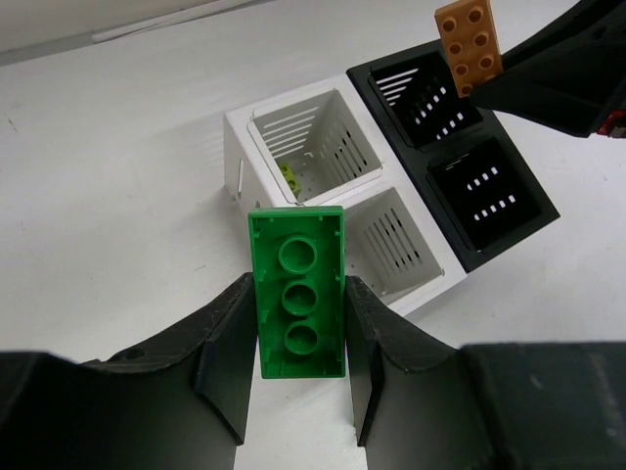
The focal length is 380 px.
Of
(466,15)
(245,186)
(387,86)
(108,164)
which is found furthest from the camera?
(108,164)

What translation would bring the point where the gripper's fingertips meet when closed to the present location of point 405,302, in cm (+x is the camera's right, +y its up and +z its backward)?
(6.8, -2.7, -11.6)

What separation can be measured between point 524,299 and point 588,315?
0.284 ft

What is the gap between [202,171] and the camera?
39.6 cm

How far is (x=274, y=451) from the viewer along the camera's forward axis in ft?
1.12

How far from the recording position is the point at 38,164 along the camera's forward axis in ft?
1.19

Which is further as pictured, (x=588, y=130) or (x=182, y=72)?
(x=182, y=72)

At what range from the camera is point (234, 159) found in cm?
30.9

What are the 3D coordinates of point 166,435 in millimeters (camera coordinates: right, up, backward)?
(-24, -32, -61)

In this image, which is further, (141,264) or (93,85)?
(93,85)

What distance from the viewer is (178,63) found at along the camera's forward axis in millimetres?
423

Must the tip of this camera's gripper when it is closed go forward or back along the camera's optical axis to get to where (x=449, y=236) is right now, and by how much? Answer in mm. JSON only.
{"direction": "forward", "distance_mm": 139}

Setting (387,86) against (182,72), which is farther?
(182,72)

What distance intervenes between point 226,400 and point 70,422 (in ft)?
0.19

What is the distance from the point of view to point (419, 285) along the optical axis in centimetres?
29.0

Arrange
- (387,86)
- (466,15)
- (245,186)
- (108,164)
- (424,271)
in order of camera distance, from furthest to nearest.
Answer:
(108,164) > (387,86) > (245,186) > (424,271) > (466,15)

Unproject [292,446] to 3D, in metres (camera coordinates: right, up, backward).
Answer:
(-0.021, -0.187, -0.345)

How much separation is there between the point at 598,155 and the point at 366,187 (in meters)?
0.43

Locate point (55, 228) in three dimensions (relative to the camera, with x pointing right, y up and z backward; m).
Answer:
(-0.242, 0.011, -0.351)

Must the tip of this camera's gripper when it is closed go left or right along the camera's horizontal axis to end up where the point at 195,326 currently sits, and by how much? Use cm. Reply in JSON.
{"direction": "left", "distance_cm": 2.4}

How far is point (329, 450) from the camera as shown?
0.35 metres

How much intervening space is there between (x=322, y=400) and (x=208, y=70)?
373mm

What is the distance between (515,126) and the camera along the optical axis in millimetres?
502

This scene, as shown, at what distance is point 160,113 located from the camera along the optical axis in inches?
15.88

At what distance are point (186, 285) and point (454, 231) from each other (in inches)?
9.63

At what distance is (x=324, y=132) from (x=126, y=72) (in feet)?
0.76

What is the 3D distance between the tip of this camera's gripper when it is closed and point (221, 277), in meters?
0.24
